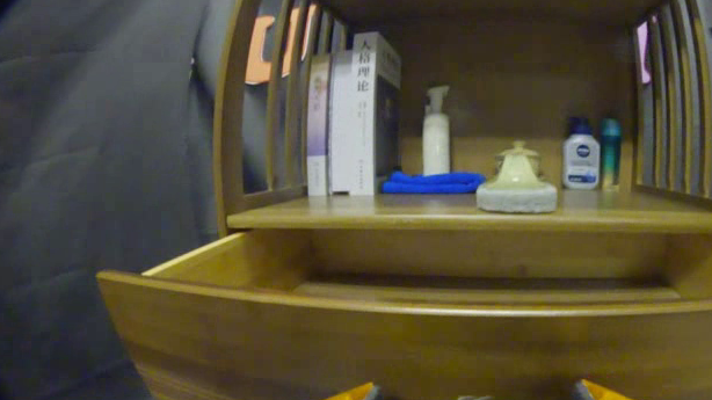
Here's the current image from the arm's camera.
### Which one is closer to the lens, the white pump bottle @ (436, 132) or the blue cloth @ (430, 183), in this image?
The blue cloth.

### Determine whether the point at (288, 225) is located at a distance greater than 17 centimeters from the camera.
Yes.

### Could you check which is nearer to the camera, the pale lidded dish @ (517, 183) or the drawer @ (488, 343)?
The drawer.

### What is the depth separation between the point at (306, 344) and the point at (684, 292), the farther of the two, in cm? Roughly is fine.
Approx. 12 centimeters.

